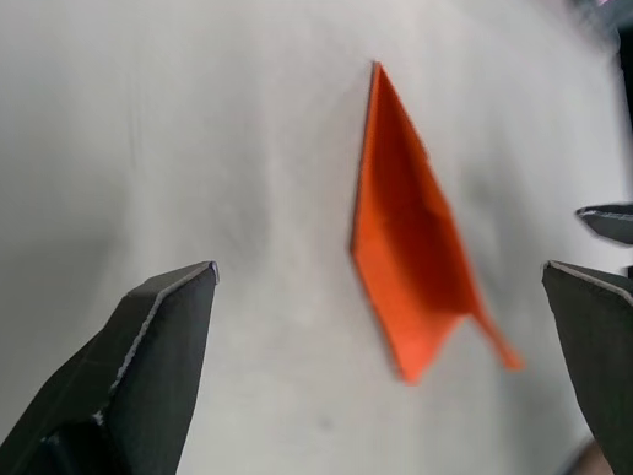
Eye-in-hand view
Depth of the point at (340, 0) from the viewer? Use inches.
8.0 inches.

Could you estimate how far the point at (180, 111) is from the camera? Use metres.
0.142 metres.

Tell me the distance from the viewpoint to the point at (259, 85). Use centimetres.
16.6 centimetres.

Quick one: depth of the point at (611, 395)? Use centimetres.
7.6 centimetres.

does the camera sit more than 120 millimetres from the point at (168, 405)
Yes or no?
No.

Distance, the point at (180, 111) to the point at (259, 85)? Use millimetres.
34 millimetres.

